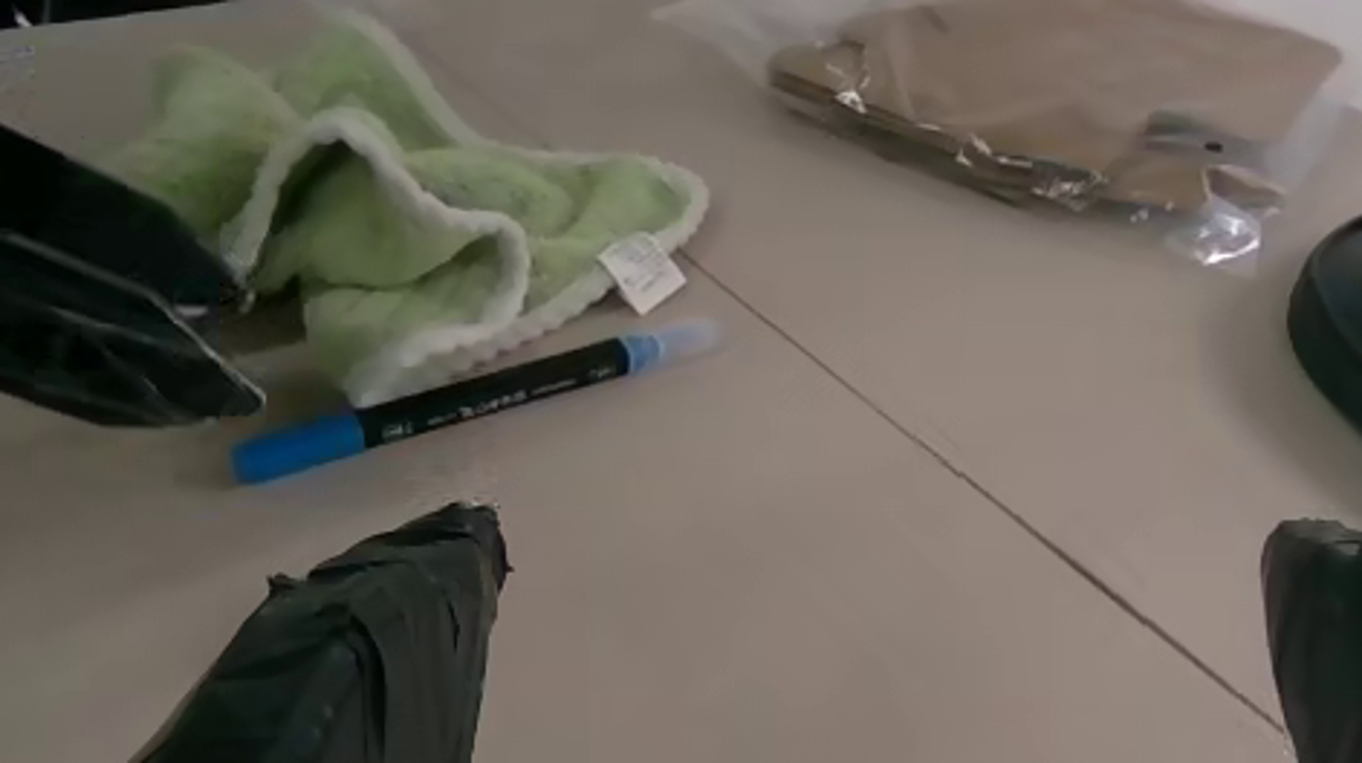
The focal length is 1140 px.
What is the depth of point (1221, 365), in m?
0.37
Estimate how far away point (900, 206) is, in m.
0.44
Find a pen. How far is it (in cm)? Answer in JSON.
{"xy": [342, 434], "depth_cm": 29.8}
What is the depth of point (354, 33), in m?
0.42
